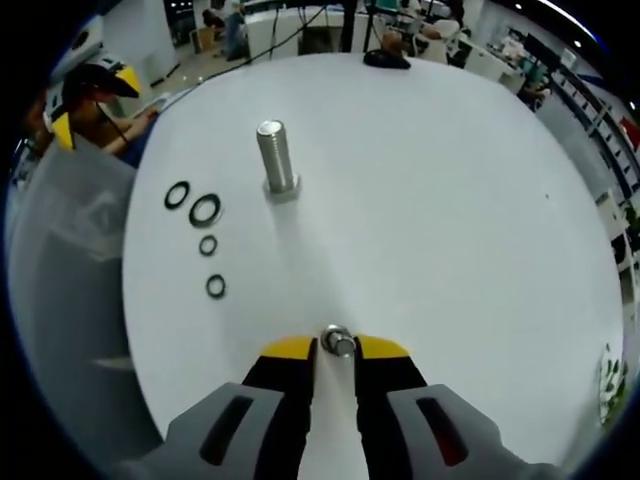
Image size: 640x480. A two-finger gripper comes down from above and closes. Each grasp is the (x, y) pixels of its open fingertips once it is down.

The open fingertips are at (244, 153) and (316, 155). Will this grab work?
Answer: Yes

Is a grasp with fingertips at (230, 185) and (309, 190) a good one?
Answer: No

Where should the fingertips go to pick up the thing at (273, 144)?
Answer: [[262, 186], [290, 136]]

